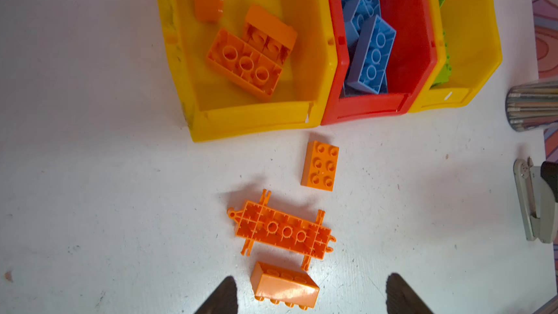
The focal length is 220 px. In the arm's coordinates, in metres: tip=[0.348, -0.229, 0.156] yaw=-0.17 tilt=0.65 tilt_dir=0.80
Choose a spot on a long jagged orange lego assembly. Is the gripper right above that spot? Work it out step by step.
Long jagged orange lego assembly: at (264, 225)
Spot straight below the gripper: (254, 231)
Gap right in the picture ≈ 0.010 m
Gap up in the picture ≈ 0.004 m
Picture right, in the arm's axes = (cos(yaw), sin(yaw)) = (cos(-0.17), sin(-0.17)) = (0.986, -0.169)
Picture up, in the arm's axes = (-sin(yaw), cos(yaw)) = (0.169, 0.986)
Move = gap right × picture right + gap up × picture up = 0.010 × (0.986, -0.169) + 0.004 × (0.169, 0.986) = (0.011, 0.002) m
Goal = tip + move = (0.348, -0.229) + (0.011, 0.002) = (0.359, -0.227) m
Distance to move = √(0.011² + 0.002²) = 0.011 m
Lined up (within 0.02 m)? 0.011 < 0.02, so yes
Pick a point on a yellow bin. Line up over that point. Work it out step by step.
Yellow bin: at (223, 112)
Spot straight below the gripper: (254, 231)
Gap right in the picture ≈ -0.031 m
Gap up in the picture ≈ 0.096 m
Picture right, in the arm's axes = (cos(yaw), sin(yaw)) = (cos(-0.17), sin(-0.17)) = (0.986, -0.169)
Picture up, in the arm's axes = (-sin(yaw), cos(yaw)) = (0.169, 0.986)
Move = gap right × picture right + gap up × picture up = -0.031 × (0.986, -0.169) + 0.096 × (0.169, 0.986) = (-0.014, 0.100) m
Goal = tip + move = (0.348, -0.229) + (-0.014, 0.100) = (0.334, -0.129) m
Distance to move = √((-0.014)² + 0.100²) = 0.101 m
Already lined up (within 0.02 m)? 0.101 ≥ 0.02, so no
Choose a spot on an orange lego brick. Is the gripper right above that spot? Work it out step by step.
Orange lego brick: at (320, 160)
Spot straight below the gripper: (254, 231)
Gap right in the picture ≈ 0.068 m
Gap up in the picture ≈ 0.064 m
Picture right, in the arm's axes = (cos(yaw), sin(yaw)) = (cos(-0.17), sin(-0.17)) = (0.986, -0.169)
Picture up, in the arm's axes = (-sin(yaw), cos(yaw)) = (0.169, 0.986)
Move = gap right × picture right + gap up × picture up = 0.068 × (0.986, -0.169) + 0.064 × (0.169, 0.986) = (0.078, 0.052) m
Goal = tip + move = (0.348, -0.229) + (0.078, 0.052) = (0.426, -0.177) m
Distance to move = √(0.078² + 0.052²) = 0.094 m
Lined up (within 0.02 m)? 0.094 ≥ 0.02, so no
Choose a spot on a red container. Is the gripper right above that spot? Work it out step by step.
Red container: at (405, 8)
Spot straight below the gripper: (254, 231)
Gap right in the picture ≈ 0.150 m
Gap up in the picture ≈ 0.221 m
Picture right, in the arm's axes = (cos(yaw), sin(yaw)) = (cos(-0.17), sin(-0.17)) = (0.986, -0.169)
Picture up, in the arm's axes = (-sin(yaw), cos(yaw)) = (0.169, 0.986)
Move = gap right × picture right + gap up × picture up = 0.150 × (0.986, -0.169) + 0.221 × (0.169, 0.986) = (0.185, 0.193) m
Goal = tip + move = (0.348, -0.229) + (0.185, 0.193) = (0.533, -0.036) m
Distance to move = √(0.185² + 0.193²) = 0.267 m
Lined up (within 0.02 m)? 0.267 ≥ 0.02, so no
